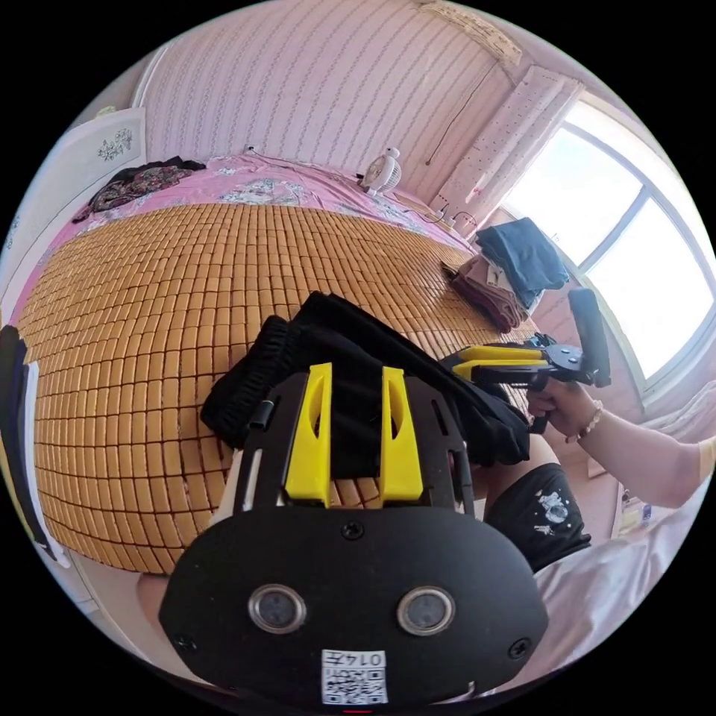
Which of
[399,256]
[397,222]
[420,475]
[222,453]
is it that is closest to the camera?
[420,475]

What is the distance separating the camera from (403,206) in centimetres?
102.7

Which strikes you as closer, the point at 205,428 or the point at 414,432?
the point at 414,432

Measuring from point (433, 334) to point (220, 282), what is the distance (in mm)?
436

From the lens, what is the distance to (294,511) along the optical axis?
0.162 feet

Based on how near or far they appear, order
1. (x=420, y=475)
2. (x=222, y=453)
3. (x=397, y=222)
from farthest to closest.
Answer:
(x=397, y=222), (x=222, y=453), (x=420, y=475)

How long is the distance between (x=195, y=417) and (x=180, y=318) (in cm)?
16.0

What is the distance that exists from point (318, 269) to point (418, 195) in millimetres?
1979

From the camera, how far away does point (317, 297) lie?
30.7cm

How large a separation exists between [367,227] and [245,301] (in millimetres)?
536

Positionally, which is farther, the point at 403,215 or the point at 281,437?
the point at 403,215

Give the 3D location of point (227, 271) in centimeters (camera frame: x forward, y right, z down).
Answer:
(32.1, -24.9, -17.5)

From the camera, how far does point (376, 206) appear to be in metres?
0.818

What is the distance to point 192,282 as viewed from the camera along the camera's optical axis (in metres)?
0.279

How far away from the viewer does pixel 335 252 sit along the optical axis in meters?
0.476

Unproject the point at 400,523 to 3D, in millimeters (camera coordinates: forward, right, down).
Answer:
(47, 11, 43)

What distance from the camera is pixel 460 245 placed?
39.94 inches

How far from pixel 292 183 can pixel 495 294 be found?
0.937 m

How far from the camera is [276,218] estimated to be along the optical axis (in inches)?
18.75

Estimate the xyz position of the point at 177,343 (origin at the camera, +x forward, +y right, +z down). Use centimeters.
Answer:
(22.5, -25.5, -3.1)

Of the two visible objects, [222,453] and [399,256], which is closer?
[222,453]

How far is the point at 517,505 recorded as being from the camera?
0.268 m

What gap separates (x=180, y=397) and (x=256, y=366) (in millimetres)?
113
